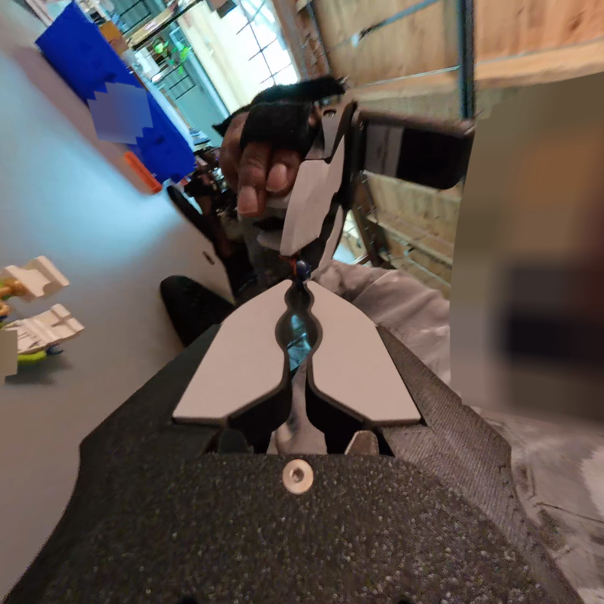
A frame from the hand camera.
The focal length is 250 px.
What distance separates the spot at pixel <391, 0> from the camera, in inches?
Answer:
109.9 inches
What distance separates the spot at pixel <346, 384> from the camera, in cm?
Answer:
7.2 centimetres
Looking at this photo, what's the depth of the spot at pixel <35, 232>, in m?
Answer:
0.169 metres
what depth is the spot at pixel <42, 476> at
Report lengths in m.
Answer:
0.098 metres
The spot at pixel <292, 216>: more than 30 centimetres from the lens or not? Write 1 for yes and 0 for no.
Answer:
0
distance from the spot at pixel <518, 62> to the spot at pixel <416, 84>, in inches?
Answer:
41.4 inches
